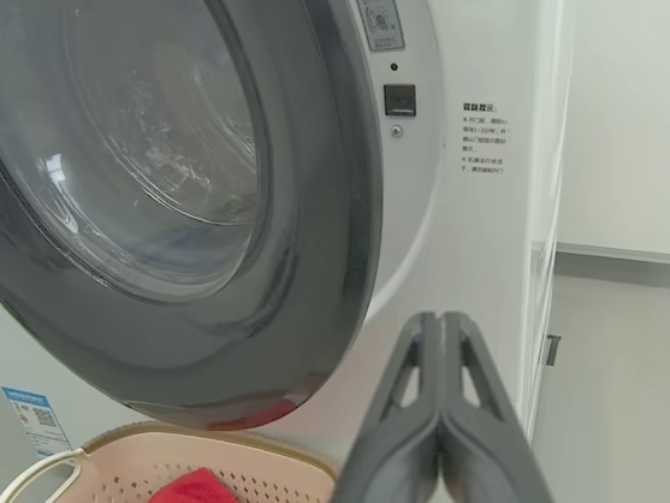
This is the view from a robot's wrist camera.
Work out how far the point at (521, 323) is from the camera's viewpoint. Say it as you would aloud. forty-one centimetres
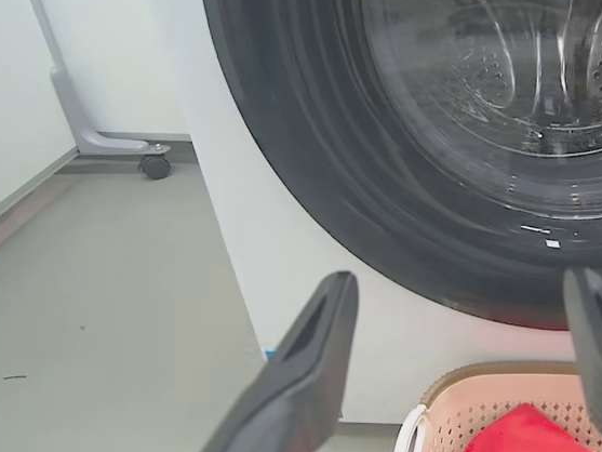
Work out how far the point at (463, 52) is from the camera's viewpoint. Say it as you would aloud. thirty-seven centimetres
